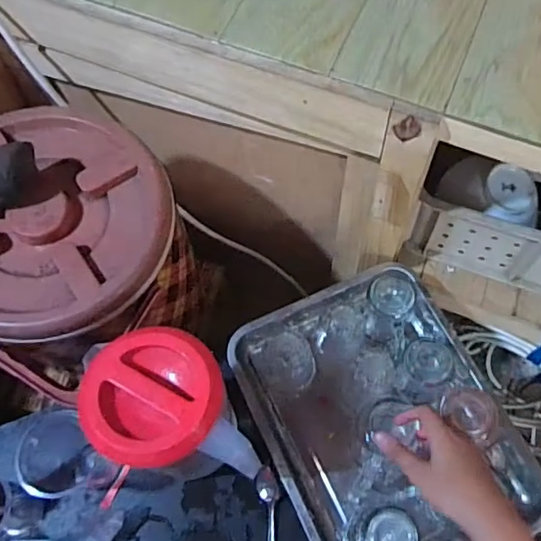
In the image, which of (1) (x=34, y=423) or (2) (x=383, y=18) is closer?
(2) (x=383, y=18)

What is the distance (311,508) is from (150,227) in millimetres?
380

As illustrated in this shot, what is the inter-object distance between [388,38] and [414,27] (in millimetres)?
36

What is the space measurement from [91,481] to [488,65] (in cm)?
65.6

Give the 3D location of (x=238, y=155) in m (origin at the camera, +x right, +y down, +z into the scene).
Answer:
(-0.042, -0.158, 0.766)

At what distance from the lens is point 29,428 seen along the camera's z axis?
2.329ft

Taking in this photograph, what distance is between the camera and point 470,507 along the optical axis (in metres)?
0.41

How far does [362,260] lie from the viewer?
79.1cm

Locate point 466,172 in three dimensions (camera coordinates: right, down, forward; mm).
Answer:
(287, -142, 777)

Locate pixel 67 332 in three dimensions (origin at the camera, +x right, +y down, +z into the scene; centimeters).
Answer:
(-20.6, 6.4, 56.8)

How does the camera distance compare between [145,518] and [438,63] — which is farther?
[145,518]

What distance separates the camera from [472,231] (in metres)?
0.74

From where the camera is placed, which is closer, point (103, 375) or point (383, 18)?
point (103, 375)

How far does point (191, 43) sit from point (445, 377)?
48.4 cm

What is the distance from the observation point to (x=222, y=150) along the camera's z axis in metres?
0.78

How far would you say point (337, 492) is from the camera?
25.63 inches

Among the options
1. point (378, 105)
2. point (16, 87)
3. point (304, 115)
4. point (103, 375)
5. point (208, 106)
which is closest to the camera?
point (103, 375)

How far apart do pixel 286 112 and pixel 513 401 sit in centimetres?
79.8

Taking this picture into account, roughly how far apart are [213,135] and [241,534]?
0.52 m

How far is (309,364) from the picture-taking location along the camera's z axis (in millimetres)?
719

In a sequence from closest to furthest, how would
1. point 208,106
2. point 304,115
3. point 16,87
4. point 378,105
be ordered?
point 378,105 → point 304,115 → point 208,106 → point 16,87

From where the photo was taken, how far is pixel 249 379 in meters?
0.70

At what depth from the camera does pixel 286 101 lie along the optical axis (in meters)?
0.61
